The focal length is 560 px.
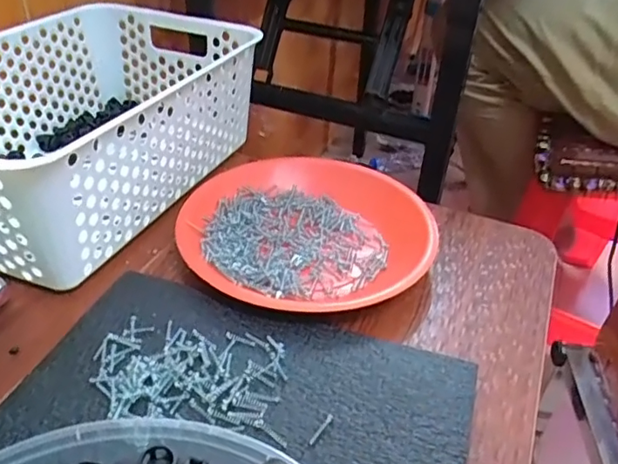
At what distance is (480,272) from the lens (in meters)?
0.438

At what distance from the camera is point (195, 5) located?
0.728 metres

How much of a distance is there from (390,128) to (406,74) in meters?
1.022

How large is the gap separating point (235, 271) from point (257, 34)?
9.29 inches

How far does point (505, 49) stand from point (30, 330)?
25.12 inches

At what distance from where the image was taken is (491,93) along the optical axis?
76.5cm

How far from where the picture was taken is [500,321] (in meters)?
0.395

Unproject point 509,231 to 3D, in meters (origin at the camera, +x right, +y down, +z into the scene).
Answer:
(0.168, 0.000, 0.469)

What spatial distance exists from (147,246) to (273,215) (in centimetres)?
10.3

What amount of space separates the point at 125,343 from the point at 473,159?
759 mm

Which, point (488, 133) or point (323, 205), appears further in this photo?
point (488, 133)

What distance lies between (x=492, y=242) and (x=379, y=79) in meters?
0.379

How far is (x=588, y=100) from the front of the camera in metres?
0.676

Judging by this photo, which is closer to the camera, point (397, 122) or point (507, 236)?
point (507, 236)

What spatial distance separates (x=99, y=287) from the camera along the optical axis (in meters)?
0.398

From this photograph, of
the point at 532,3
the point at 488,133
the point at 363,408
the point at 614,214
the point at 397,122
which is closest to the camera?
the point at 363,408

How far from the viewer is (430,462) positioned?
11.43 inches

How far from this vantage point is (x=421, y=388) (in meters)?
0.328

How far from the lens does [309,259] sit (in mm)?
422

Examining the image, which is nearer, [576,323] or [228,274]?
[228,274]

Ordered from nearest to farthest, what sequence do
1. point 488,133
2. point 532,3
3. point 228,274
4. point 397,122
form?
point 228,274
point 532,3
point 397,122
point 488,133

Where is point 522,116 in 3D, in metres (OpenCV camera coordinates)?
(0.307, -0.166, 0.803)

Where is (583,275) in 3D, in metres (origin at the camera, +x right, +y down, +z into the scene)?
(0.583, 0.092, 1.187)
